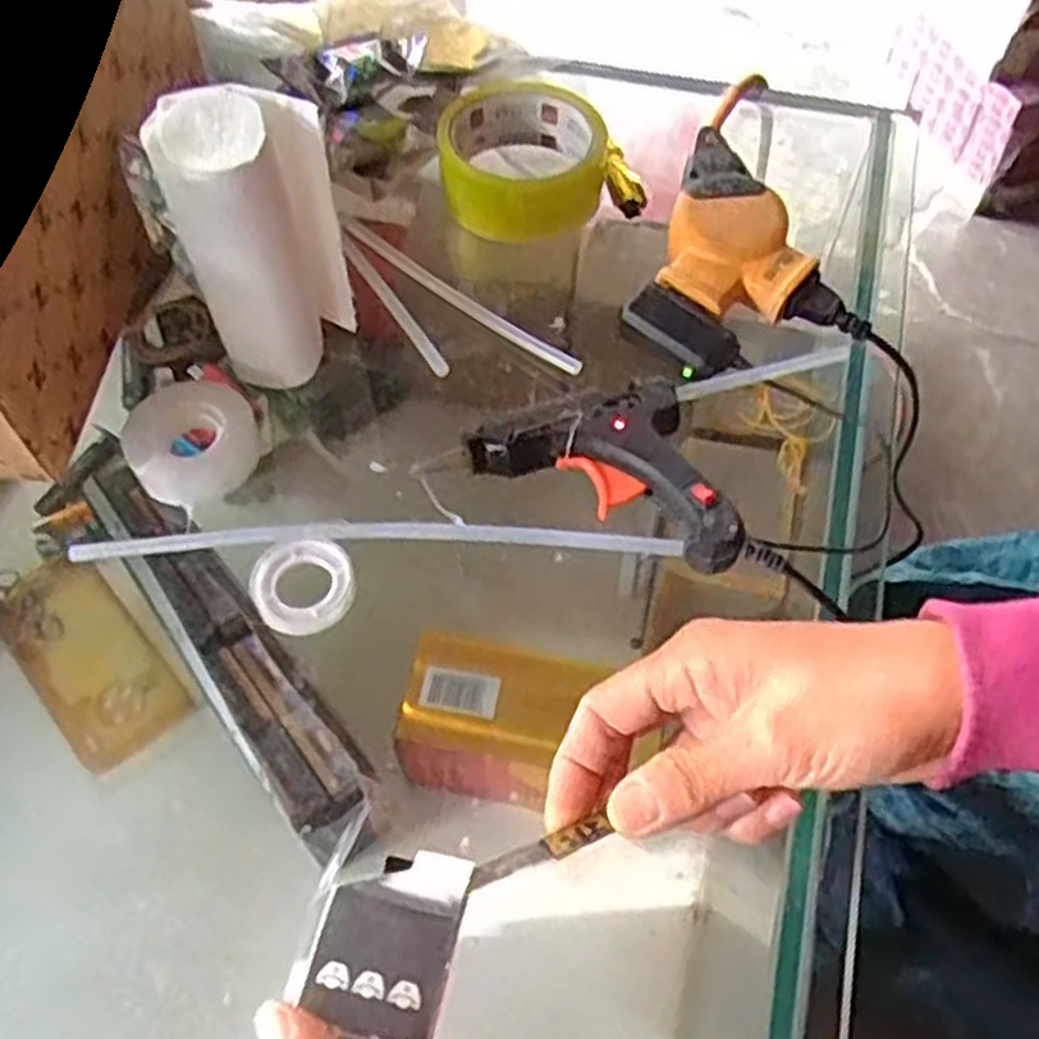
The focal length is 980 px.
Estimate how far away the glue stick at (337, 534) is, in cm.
42.4
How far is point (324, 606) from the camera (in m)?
0.405
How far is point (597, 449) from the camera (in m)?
0.416
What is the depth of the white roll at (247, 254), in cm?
43.2
